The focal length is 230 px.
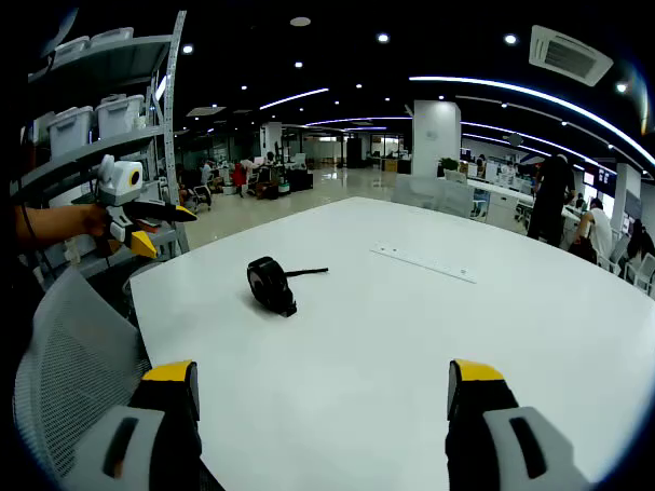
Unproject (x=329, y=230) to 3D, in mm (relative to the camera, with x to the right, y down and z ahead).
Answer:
(8, -53, 799)

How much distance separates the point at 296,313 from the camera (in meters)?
0.391

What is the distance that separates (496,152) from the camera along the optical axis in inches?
191.97

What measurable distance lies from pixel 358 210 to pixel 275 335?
79.4 cm

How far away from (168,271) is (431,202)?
4.003 feet

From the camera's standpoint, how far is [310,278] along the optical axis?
19.67 inches

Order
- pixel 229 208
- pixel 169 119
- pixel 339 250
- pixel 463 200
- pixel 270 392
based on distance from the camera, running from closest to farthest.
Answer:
1. pixel 270 392
2. pixel 339 250
3. pixel 169 119
4. pixel 463 200
5. pixel 229 208

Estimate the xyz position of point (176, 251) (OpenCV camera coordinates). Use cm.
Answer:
(-88.3, 2.7, 112.7)

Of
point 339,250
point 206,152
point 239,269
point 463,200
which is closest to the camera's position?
point 239,269

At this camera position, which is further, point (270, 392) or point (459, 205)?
point (459, 205)

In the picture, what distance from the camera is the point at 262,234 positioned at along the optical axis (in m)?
0.772

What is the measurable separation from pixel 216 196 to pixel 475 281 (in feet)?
19.563

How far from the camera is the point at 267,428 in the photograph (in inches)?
7.49

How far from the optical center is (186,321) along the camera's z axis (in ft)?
1.171

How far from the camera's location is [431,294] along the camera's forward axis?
0.434 m

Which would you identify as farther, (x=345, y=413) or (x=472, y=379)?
(x=345, y=413)

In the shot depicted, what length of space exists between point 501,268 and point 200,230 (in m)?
3.744

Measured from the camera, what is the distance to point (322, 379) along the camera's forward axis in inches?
10.33

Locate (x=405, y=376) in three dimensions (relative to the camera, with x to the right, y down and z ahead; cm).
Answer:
(10.5, 17.5, 25.9)

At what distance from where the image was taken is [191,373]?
8.5 cm

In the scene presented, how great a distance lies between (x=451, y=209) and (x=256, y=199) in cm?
454.6

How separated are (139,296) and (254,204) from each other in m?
4.299

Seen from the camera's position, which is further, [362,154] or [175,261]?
[362,154]
